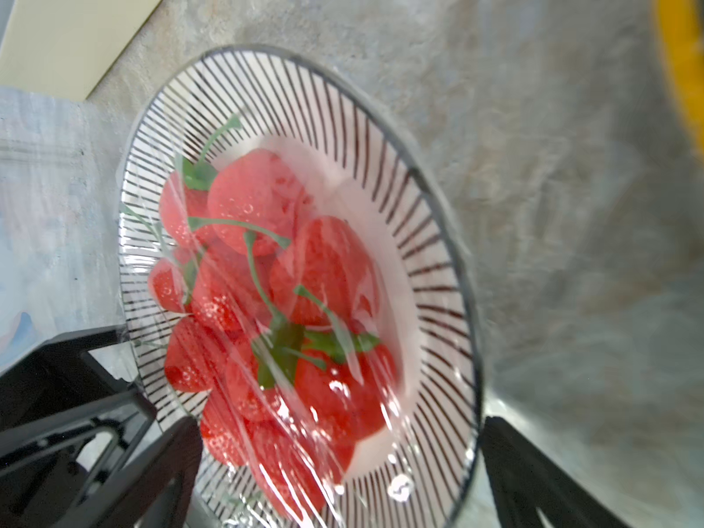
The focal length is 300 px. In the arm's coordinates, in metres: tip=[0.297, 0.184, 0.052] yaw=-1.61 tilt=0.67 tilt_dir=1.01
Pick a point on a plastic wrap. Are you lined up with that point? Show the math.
Plastic wrap: at (296, 294)
Where the gripper would land if lowered straight down: (389, 390)
Gap right in the picture ≈ -0.031 m
Gap up in the picture ≈ 0.037 m
Picture right, in the arm's axes = (cos(yaw), sin(yaw)) = (cos(-1.61), sin(-1.61)) = (-0.039, -0.999)
Picture up, in the arm's axes = (-sin(yaw), cos(yaw)) = (0.999, -0.039)
Move = gap right * picture right + gap up * picture up = -0.031 * (-0.039, -0.999) + 0.037 * (0.999, -0.039) = (0.038, 0.030) m
Goal = tip + move = (0.297, 0.184) + (0.038, 0.030) = (0.335, 0.214) m
Distance to move = sqrt(0.038^2 + 0.030^2) = 0.048 m
Lined up (within 0.02 m)? 0.048 >= 0.02, so no
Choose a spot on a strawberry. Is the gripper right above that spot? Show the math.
Strawberry: at (258, 193)
Where the gripper would land if lowered straight down: (389, 390)
Gap right in the picture ≈ -0.053 m
Gap up in the picture ≈ 0.073 m
Picture right, in the arm's axes = (cos(yaw), sin(yaw)) = (cos(-1.61), sin(-1.61)) = (-0.039, -0.999)
Picture up, in the arm's axes = (-sin(yaw), cos(yaw)) = (0.999, -0.039)
Move = gap right * picture right + gap up * picture up = -0.053 * (-0.039, -0.999) + 0.073 * (0.999, -0.039) = (0.075, 0.050) m
Goal = tip + move = (0.297, 0.184) + (0.075, 0.050) = (0.372, 0.234) m
Distance to move = sqrt(0.075^2 + 0.050^2) = 0.090 m
Lined up (within 0.02 m)? 0.090 >= 0.02, so no
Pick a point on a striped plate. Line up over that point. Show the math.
Striped plate: at (310, 118)
Where the gripper would land if lowered straight down: (389, 390)
Gap right in the picture ≈ -0.035 m
Gap up in the picture ≈ 0.101 m
Picture right, in the arm's axes = (cos(yaw), sin(yaw)) = (cos(-1.61), sin(-1.61)) = (-0.039, -0.999)
Picture up, in the arm's axes = (-sin(yaw), cos(yaw)) = (0.999, -0.039)
Move = gap right * picture right + gap up * picture up = -0.035 * (-0.039, -0.999) + 0.101 * (0.999, -0.039) = (0.102, 0.031) m
Goal = tip + move = (0.297, 0.184) + (0.102, 0.031) = (0.399, 0.215) m
Distance to move = sqrt(0.102^2 + 0.031^2) = 0.107 m
Already lined up (within 0.02 m)? 0.107 >= 0.02, so no
